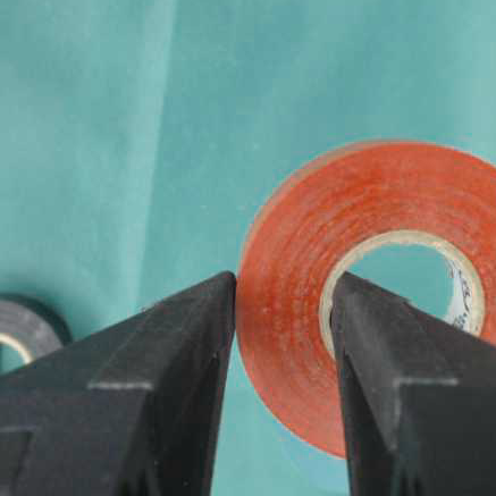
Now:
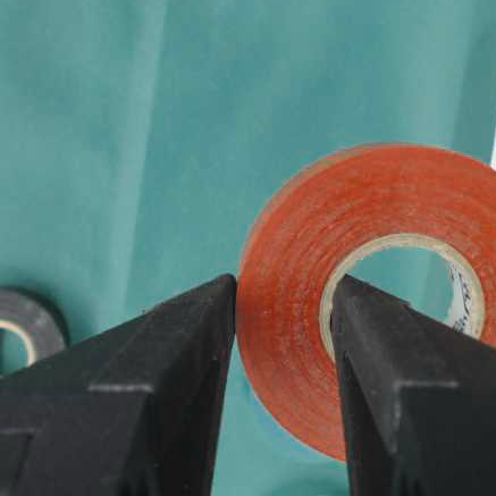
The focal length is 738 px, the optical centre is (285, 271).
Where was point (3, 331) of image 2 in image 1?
[0, 346]
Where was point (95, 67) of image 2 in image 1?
[100, 45]
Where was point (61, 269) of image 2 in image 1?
[65, 274]
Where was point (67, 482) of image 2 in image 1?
on the gripper
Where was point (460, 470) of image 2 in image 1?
on the gripper
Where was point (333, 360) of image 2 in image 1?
moved
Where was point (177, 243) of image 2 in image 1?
[194, 243]
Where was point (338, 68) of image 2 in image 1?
[376, 42]
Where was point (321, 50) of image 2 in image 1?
[356, 21]
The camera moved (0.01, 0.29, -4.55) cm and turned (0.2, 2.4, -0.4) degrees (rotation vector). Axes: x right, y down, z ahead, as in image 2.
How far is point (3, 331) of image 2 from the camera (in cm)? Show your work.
In image 1: (0, 346)
Lens distortion: small
Without the rotation = (0, 346) rotated by (-0.2, -2.4, 0.4) degrees = (-37, 348)
Parallax in x = -37 - 3 = -40 px
Pixels from centre = -37 - 285 = -322 px
Depth = (focal length * move right - pixels from centre * move ahead) / parallax = (738 * 0.01 - (-322) * (-4.55)) / (-40) = (7.38 - 1465.1) / (-40) = -1457.72 / (-40) = 36.4 cm
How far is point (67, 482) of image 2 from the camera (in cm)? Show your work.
In image 1: it moves with the camera, so can't triangulate
Estimated depth ~ 7.8 cm
